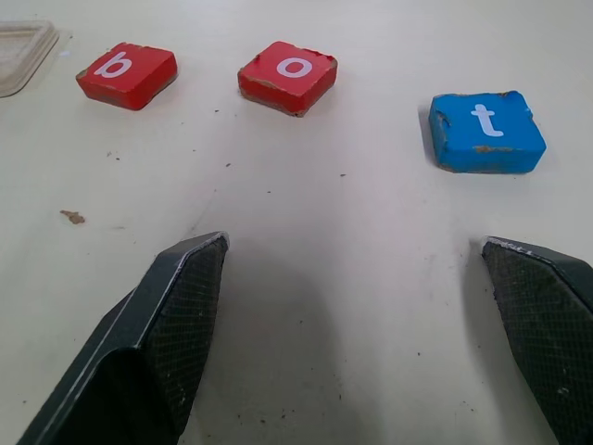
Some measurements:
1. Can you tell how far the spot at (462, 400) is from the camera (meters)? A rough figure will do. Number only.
0.08
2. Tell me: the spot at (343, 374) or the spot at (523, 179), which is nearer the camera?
spot at (343, 374)
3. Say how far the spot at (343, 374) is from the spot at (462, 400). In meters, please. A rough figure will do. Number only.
0.03
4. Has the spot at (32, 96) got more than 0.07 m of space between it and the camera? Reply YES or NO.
YES.
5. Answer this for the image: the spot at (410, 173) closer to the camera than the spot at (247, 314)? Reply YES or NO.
NO.
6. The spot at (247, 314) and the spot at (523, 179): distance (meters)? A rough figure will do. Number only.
0.10
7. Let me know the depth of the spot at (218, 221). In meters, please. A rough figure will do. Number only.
0.12
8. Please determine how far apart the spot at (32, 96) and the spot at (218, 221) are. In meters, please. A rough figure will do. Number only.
0.12
